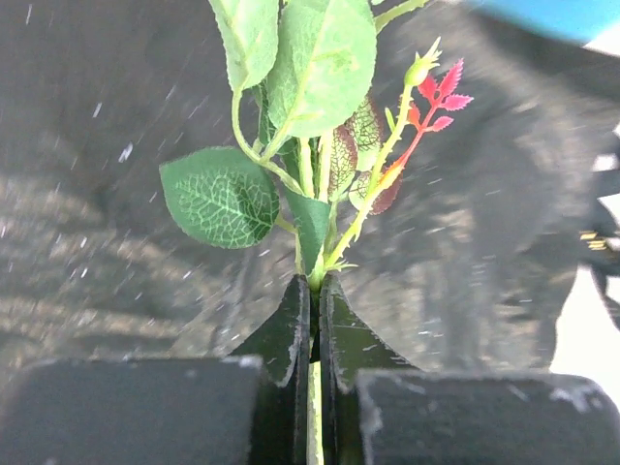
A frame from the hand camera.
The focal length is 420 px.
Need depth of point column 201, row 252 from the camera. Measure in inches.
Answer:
10.3 in
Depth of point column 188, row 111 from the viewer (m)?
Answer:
0.266 m
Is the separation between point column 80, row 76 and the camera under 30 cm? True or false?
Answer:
true
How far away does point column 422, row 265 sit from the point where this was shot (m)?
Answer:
0.307 m
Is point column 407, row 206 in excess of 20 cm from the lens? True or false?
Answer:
true
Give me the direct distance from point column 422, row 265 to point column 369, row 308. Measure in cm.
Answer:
5.2 cm
